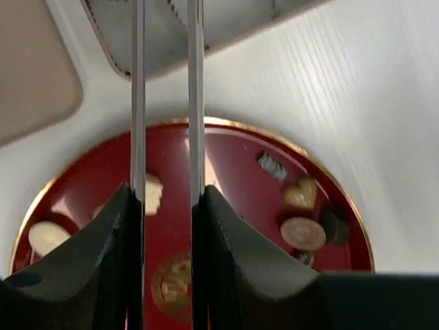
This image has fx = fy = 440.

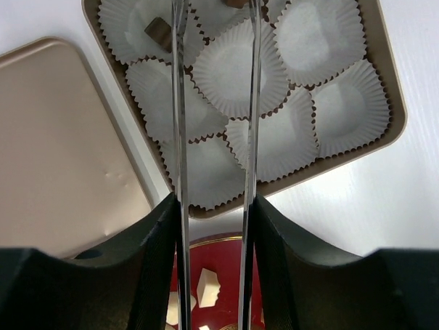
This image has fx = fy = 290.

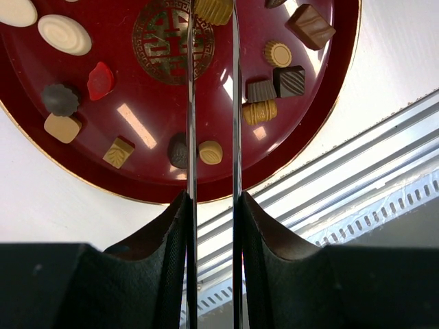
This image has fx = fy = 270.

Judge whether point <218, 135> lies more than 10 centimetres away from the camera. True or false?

true

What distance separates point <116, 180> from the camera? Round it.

27 centimetres

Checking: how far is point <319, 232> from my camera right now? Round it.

33 centimetres

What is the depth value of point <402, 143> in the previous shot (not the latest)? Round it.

27 centimetres

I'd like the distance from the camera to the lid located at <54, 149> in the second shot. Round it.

26 centimetres

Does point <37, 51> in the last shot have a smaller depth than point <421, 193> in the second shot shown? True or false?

true

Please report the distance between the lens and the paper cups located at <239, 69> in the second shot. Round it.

24 centimetres

